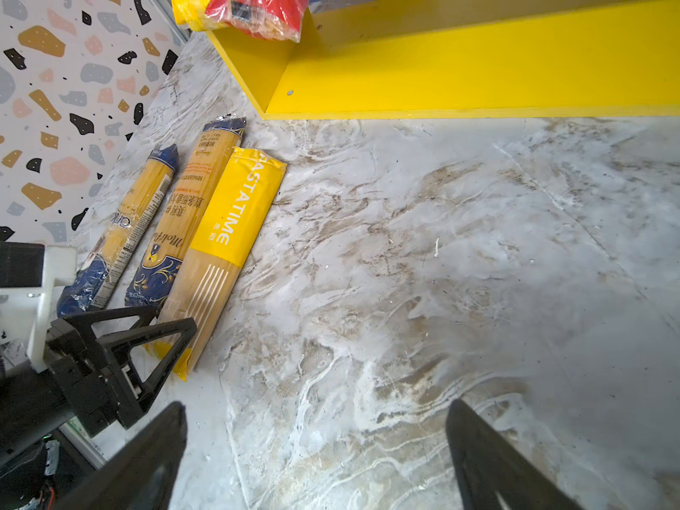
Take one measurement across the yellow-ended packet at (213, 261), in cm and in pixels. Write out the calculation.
True span ≈ 7.2 cm
Opposite edges: (187, 249), (239, 273)
Span in the image = √((239 − 187)² + (273 − 249)²) = 57 px
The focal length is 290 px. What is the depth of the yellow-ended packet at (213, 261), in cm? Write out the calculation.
Depth = focal length × true span / span in the image = 290 × 7.2 / 57 = 36.6 cm
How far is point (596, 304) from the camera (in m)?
0.21
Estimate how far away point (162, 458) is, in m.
0.08
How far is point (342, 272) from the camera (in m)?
0.30
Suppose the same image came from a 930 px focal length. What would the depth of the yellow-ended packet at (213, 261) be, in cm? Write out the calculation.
Depth = focal length × true span / span in the image = 930 × 7.2 / 57 = 117.5 cm
